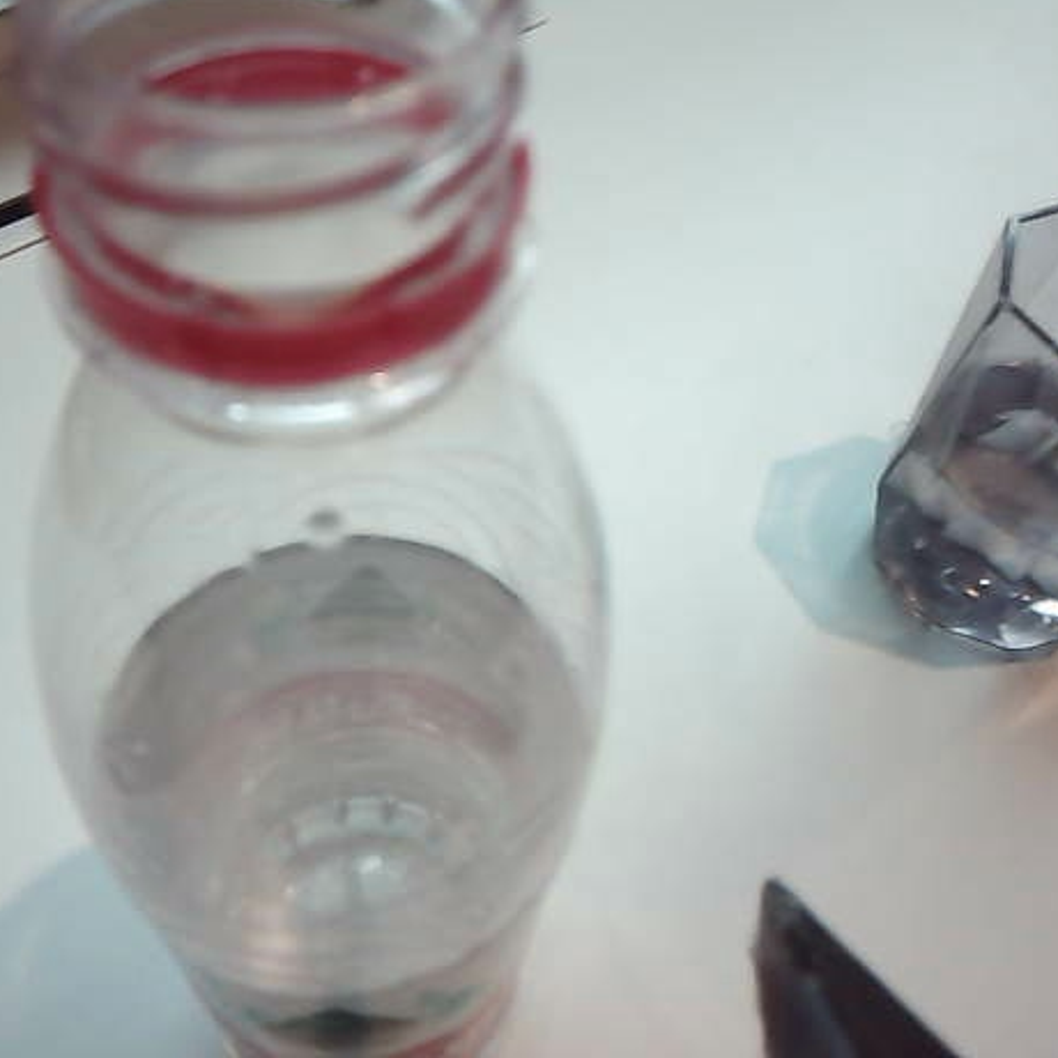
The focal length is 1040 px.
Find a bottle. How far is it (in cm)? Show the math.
Position in the image: (320, 647)
Endpoints: (40, 510), (592, 499)
Apparent size = sqrt((592 - 40)**2 + (510 - 499)**2) = 552 px
True size ~ 16.9 cm
Distance = focal length * true size / apparent size = 1040 * 16.9 / 552 = 31.8 cm
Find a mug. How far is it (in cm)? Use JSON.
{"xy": [1038, 449], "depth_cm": 24.2}
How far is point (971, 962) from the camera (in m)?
0.245
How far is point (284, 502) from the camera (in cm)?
32.2
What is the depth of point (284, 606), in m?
0.299
